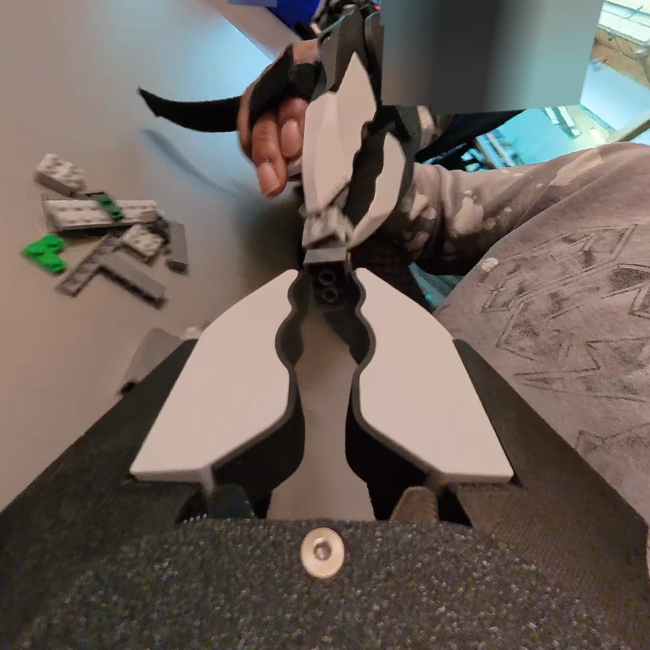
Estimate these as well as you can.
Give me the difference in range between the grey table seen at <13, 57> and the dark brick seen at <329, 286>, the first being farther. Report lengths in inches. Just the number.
2.8
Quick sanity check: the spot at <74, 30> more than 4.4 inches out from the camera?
yes
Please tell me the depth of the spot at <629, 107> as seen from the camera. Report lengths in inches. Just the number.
172.6
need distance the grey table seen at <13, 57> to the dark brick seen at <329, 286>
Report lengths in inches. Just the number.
9.8
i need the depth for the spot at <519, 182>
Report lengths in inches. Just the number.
14.5
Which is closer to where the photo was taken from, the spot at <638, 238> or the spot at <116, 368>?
spot at <116, 368>
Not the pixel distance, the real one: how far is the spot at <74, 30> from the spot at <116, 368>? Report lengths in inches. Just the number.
10.7
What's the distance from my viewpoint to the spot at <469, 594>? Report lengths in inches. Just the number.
1.9
